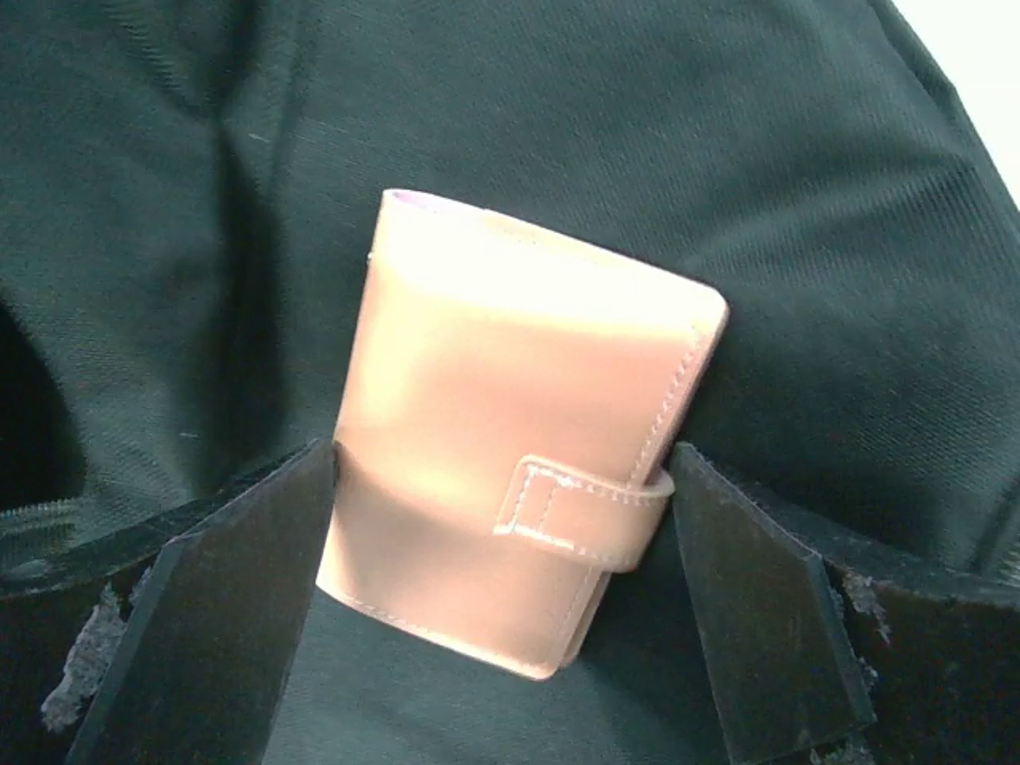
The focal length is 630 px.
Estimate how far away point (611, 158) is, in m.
0.13
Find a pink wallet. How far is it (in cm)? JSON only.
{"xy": [518, 496], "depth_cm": 14.1}
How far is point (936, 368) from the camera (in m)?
0.13
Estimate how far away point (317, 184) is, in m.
0.14
